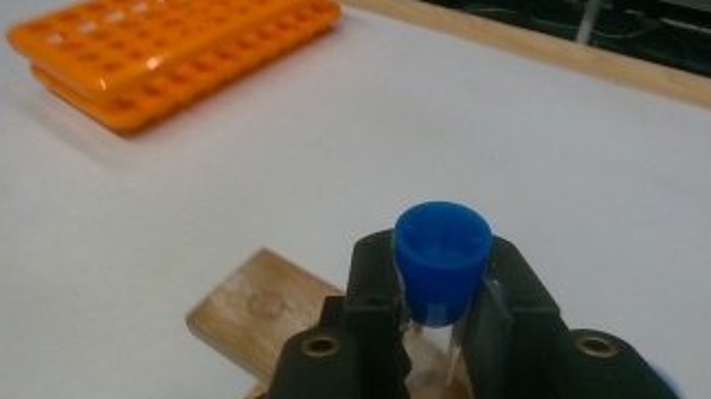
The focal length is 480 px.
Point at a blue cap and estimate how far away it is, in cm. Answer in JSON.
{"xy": [442, 248], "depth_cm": 8.8}
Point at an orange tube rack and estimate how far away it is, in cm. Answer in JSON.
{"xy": [172, 44], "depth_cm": 33.6}
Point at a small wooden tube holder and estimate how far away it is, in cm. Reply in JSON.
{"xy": [271, 318], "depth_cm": 14.2}
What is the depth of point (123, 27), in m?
0.352
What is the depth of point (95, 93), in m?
0.304
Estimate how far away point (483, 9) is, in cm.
189.8
